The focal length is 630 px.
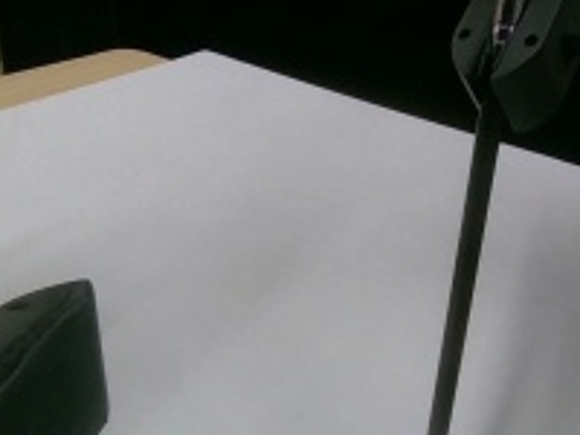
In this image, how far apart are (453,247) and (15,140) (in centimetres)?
28.6

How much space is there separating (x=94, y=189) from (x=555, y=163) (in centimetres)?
35.4

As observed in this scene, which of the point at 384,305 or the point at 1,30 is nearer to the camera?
the point at 384,305

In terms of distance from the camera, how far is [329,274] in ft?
1.083

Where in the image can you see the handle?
(459, 305)

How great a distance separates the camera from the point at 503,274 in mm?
349

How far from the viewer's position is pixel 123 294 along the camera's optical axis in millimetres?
297

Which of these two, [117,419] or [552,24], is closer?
[552,24]

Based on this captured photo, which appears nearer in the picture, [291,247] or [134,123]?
[291,247]

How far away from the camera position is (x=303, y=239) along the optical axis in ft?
1.173

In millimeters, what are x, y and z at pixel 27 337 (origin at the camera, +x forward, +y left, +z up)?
(73, 30, -14)

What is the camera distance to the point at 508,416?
254 millimetres

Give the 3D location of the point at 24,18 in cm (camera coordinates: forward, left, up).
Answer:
(132.8, 53.0, 39.7)

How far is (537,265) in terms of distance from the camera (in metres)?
0.361

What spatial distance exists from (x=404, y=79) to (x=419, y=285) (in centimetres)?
77.8

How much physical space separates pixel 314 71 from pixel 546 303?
0.892 meters

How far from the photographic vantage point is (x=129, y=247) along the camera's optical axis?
0.330 meters

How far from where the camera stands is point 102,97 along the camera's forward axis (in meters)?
0.500
